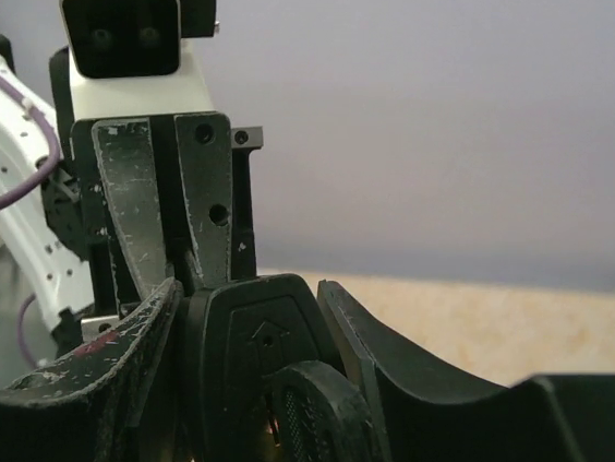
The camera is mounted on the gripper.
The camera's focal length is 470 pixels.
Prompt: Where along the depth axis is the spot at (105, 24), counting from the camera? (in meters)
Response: Roughly 0.169 m.

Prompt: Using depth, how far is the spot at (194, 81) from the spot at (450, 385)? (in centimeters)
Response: Roughly 16.5 cm.

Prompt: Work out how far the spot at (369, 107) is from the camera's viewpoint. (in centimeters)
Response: Roughly 65.5 cm.

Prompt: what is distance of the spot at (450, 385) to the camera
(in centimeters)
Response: Roughly 7.1 cm.

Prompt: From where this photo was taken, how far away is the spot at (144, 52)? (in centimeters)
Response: Roughly 18.2 cm.

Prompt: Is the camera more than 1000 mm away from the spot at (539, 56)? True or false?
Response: False.

